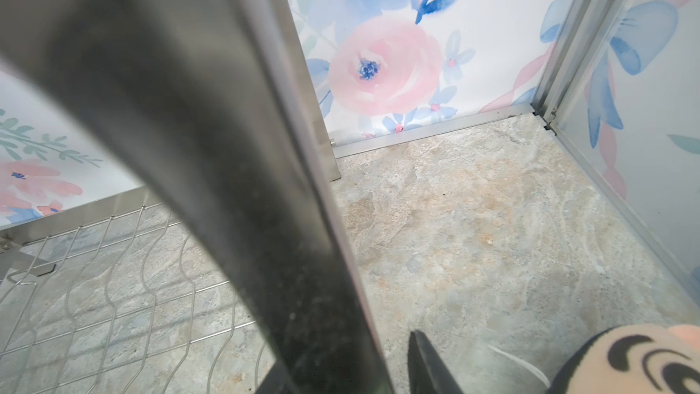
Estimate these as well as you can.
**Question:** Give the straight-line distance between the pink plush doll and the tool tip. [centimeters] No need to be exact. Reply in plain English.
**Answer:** Approximately 16 centimeters.

